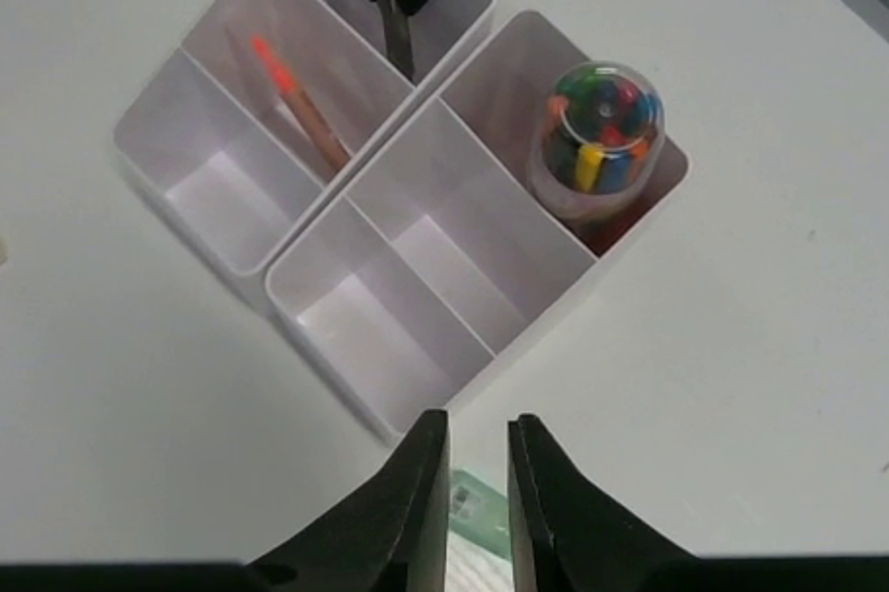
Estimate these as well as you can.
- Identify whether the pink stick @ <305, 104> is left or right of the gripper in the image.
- Left, judging by the image.
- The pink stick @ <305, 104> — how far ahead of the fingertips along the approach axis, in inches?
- Around 8.9 in to go.
